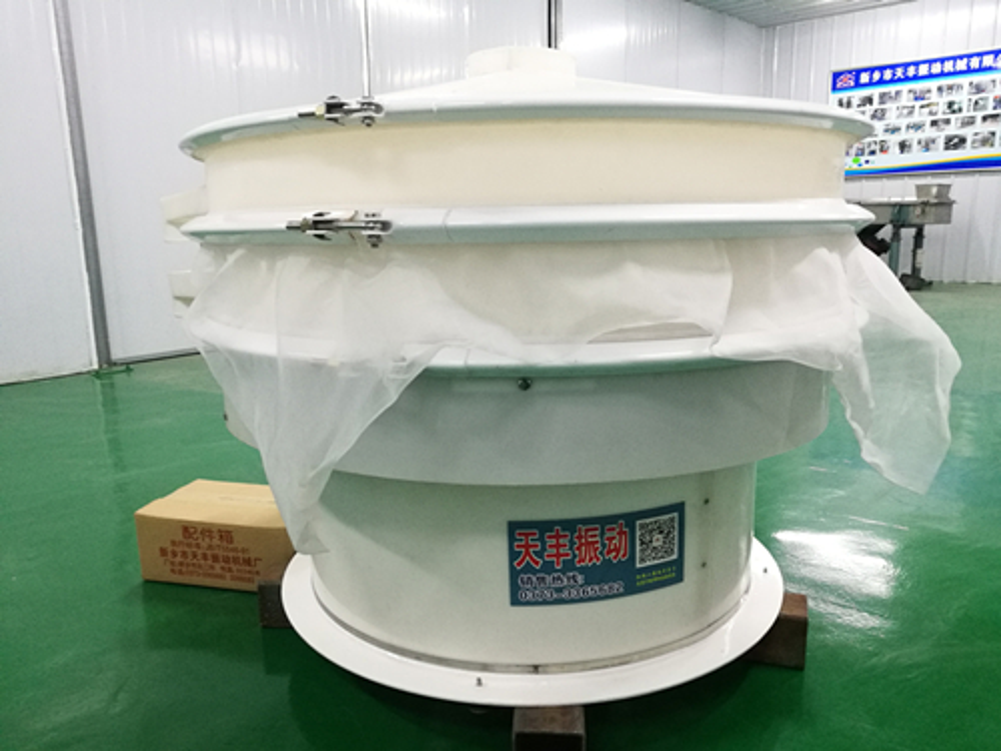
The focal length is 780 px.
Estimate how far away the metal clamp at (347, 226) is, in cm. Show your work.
Endpoints: (286, 223), (391, 230)
Real span ≈ 11.6 cm
Span in the image = √((391 − 286)² + (230 − 223)²) = 105 px
Distance = focal length × real span / span in the image = 780 × 11.6 / 105 = 86.2 cm
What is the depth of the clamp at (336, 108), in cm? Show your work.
Endpoints: (299, 111), (383, 116)
Real span ≈ 9.0 cm
Span in the image = √((383 − 299)² + (116 − 111)²) = 84 px
Distance = focal length × real span / span in the image = 780 × 9.0 / 84 = 83.6 cm
